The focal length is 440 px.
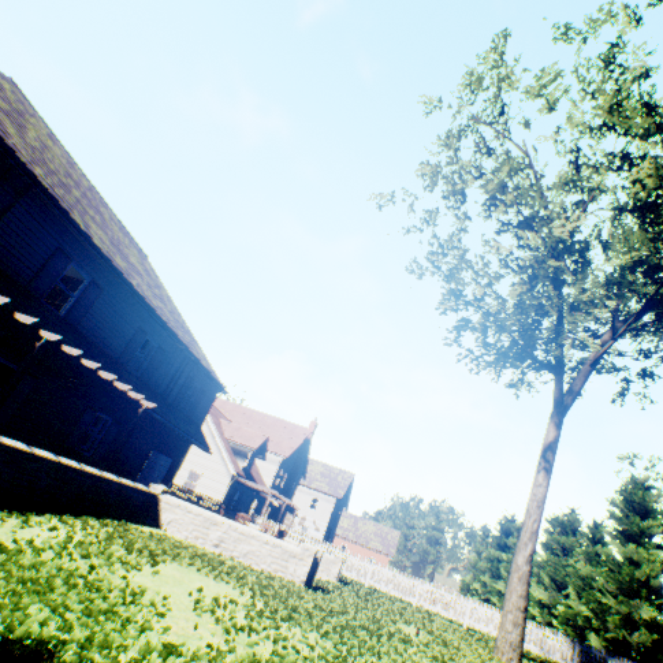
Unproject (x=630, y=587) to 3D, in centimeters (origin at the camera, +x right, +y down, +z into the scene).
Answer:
(2023, 1725, 2819)

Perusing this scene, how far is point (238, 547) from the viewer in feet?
41.0

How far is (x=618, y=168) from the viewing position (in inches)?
587

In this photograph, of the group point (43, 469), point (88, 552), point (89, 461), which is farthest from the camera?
point (89, 461)

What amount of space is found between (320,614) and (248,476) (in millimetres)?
26842

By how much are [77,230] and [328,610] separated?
42.1 ft

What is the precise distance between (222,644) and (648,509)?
35.8 meters

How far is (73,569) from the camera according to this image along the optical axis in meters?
6.34

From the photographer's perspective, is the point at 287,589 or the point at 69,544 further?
the point at 287,589

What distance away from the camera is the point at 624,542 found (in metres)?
30.0

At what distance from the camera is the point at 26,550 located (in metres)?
6.47

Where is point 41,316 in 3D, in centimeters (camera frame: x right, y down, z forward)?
(-844, -43, 1336)

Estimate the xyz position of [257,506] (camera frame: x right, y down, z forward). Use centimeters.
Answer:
(-634, 1531, 3855)

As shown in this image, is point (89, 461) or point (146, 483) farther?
point (146, 483)

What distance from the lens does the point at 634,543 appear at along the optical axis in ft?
97.8

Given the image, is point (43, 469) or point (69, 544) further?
point (43, 469)

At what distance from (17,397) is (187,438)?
8.56 metres

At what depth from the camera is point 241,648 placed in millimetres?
5734

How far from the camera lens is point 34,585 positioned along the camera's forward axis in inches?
212

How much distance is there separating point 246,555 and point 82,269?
10.5 m

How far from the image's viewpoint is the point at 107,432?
18.2 metres

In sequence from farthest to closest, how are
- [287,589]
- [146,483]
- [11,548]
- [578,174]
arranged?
[146,483] → [578,174] → [287,589] → [11,548]

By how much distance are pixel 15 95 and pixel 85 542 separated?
15.4m
